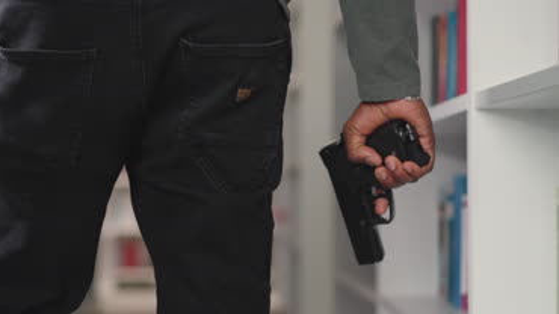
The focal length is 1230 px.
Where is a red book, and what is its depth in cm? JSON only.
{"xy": [443, 56], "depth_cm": 211.1}
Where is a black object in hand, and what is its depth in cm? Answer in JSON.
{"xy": [367, 186], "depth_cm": 154.3}
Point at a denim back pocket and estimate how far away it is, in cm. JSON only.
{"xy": [236, 110], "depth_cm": 139.2}
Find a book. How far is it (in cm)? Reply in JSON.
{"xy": [457, 240], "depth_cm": 207.1}
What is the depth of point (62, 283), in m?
1.402
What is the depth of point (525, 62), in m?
1.669
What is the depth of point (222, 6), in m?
1.368
